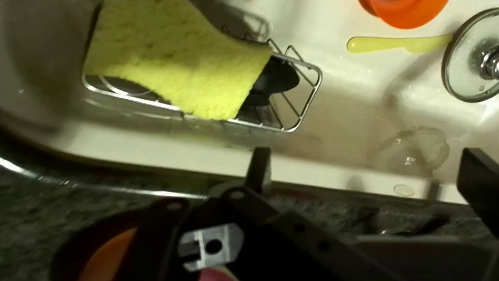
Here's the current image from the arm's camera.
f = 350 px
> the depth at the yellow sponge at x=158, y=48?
238 millimetres
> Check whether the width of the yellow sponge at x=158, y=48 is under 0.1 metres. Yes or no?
yes
